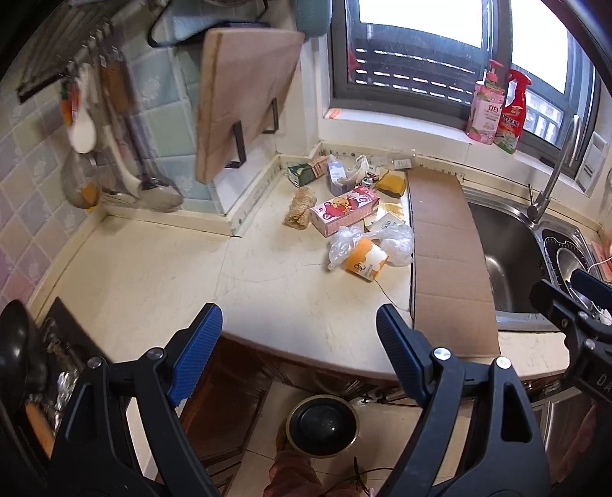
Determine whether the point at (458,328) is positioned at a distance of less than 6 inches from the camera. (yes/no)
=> No.
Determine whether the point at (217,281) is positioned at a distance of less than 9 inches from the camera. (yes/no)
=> No.
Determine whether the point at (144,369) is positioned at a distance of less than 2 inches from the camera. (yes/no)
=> No.
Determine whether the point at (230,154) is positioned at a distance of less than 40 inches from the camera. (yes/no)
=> Yes.
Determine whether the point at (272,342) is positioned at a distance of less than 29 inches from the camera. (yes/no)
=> Yes.
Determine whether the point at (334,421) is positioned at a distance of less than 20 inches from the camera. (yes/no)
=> No.
